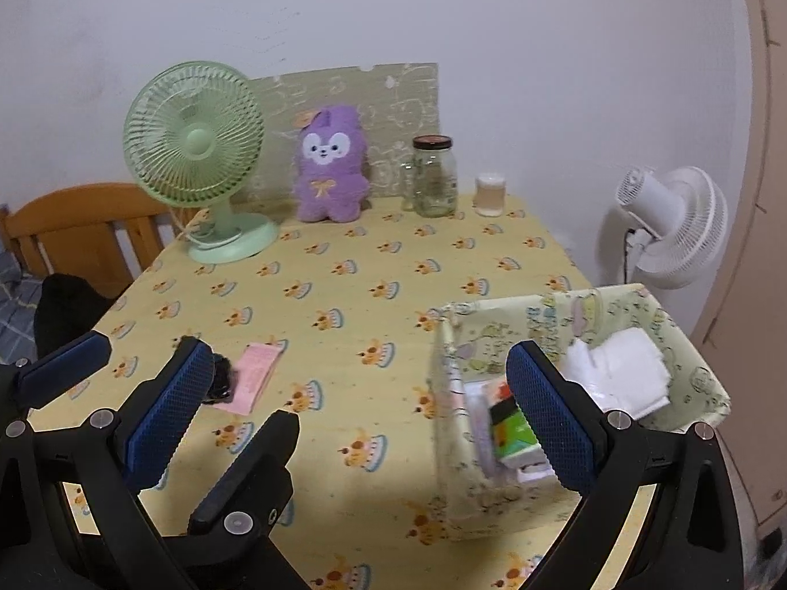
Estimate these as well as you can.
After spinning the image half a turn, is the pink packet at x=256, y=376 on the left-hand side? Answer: no
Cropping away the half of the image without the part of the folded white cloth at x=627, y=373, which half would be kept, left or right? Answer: right
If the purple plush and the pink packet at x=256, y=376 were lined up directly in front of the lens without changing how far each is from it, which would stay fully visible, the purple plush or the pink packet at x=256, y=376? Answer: the pink packet
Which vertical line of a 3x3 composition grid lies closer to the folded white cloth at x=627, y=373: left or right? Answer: right
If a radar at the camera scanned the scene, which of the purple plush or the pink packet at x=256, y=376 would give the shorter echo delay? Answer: the pink packet
